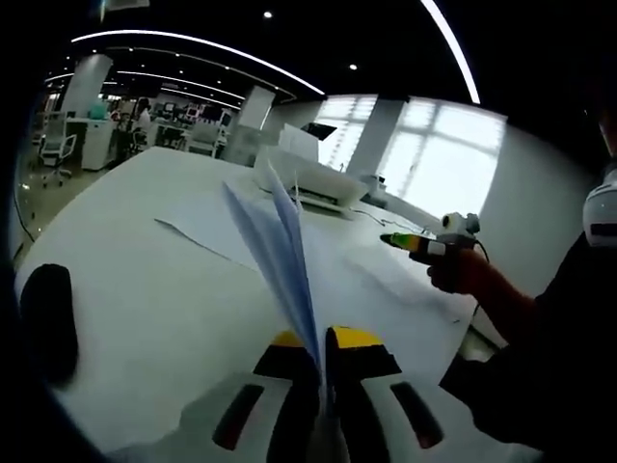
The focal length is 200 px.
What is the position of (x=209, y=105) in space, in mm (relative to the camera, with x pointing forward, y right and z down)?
(4802, -3601, -4001)

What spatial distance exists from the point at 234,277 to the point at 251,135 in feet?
4.59

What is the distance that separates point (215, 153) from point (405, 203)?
2.87m

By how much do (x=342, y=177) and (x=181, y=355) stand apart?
0.69 metres

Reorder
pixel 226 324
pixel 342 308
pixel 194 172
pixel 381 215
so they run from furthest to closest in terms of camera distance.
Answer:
pixel 381 215
pixel 194 172
pixel 342 308
pixel 226 324

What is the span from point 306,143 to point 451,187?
7.147ft

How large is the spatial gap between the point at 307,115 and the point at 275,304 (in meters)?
5.51

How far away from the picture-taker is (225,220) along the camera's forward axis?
1.042 ft

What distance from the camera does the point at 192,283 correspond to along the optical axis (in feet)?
0.53

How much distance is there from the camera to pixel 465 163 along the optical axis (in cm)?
206.6

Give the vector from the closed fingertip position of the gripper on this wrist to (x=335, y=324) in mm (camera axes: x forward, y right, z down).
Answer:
(70, 15, 46)

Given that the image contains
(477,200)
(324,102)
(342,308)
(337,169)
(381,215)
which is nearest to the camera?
(342,308)

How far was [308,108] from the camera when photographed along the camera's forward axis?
470.9 cm

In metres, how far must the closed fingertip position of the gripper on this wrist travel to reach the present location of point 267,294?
0.10

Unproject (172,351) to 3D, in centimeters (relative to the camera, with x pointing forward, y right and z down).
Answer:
(9.1, -10.3, 8.2)

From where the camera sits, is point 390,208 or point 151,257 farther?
point 390,208

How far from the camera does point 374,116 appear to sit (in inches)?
124.19

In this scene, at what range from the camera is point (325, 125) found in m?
2.83

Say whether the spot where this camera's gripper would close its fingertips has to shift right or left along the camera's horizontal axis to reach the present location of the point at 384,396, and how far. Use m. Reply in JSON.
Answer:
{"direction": "right", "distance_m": 0.023}

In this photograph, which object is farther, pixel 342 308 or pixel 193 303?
pixel 342 308

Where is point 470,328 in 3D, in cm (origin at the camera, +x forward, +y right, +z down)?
(170.4, 174.2, 114.0)

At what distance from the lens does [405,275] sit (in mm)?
421

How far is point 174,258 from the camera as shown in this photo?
0.580 feet

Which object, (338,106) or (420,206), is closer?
(420,206)

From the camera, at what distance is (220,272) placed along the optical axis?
7.70 inches

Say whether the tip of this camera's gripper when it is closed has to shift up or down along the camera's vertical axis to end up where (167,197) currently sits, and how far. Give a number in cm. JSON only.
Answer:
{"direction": "up", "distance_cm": 11.4}

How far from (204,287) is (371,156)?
3378 millimetres
